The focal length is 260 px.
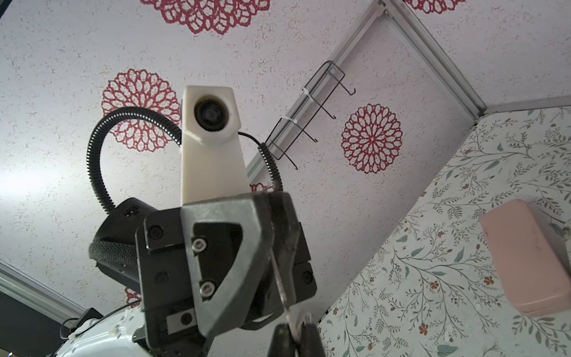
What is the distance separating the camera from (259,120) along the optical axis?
64.8cm

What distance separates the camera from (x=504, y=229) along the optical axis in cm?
37.9

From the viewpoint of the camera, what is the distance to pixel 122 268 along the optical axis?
8.04 inches

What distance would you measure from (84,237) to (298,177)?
532 millimetres

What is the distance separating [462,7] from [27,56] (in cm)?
89.6

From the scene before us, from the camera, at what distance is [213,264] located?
134mm

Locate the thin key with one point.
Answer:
(281,287)

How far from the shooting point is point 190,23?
60.5 cm

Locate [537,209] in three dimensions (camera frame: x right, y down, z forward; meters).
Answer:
(0.396, 0.046, 0.388)

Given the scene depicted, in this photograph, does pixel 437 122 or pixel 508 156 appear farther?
pixel 437 122

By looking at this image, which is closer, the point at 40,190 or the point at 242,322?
the point at 242,322

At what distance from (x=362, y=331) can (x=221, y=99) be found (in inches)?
21.00

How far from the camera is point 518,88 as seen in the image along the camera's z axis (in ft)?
1.850

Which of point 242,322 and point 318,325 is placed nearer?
point 242,322

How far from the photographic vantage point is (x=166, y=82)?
61.5 cm

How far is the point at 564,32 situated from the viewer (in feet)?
1.384

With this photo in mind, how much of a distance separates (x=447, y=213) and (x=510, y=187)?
117 millimetres

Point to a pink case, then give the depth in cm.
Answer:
(529, 254), 32.9 cm

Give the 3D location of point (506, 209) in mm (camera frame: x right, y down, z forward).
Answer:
(351, 46, 395)
